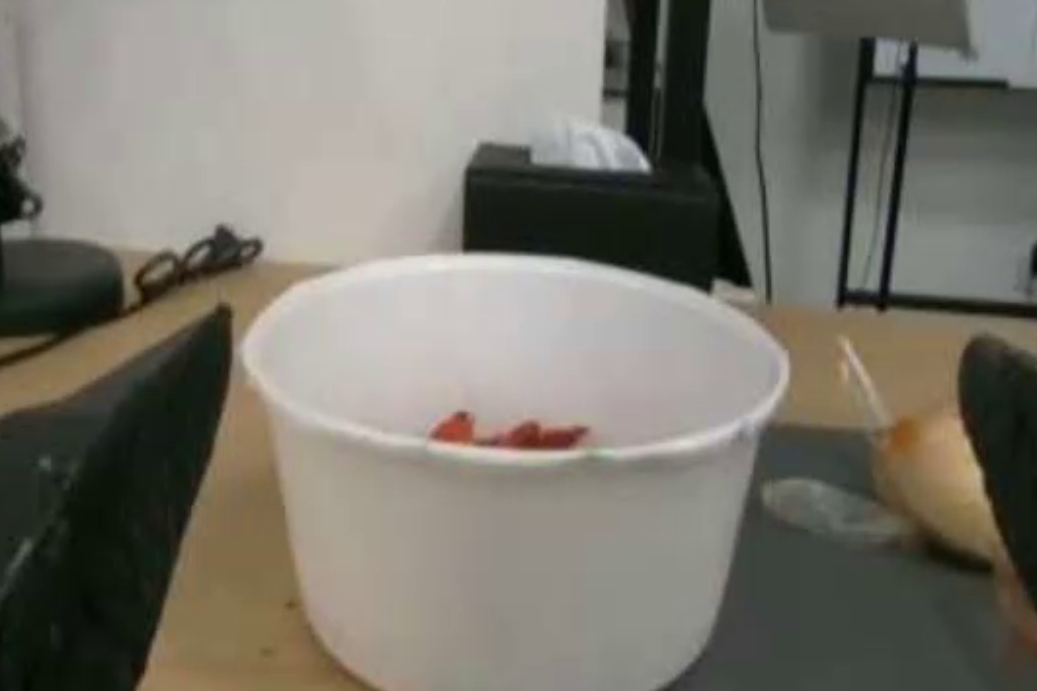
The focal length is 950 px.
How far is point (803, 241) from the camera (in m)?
3.02
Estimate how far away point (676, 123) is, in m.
0.97
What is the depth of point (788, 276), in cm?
305.3
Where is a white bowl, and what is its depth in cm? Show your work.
Pixel: (483, 582)
Edge pixels: (274, 440), (734, 532)
Apparent size = √((734 − 274)² + (532 − 440)²) = 469 px
Actual size ≈ 17.6 cm
Distance from the camera = focal length × actual size / apparent size = 950 × 17.6 / 469 = 35.7 cm
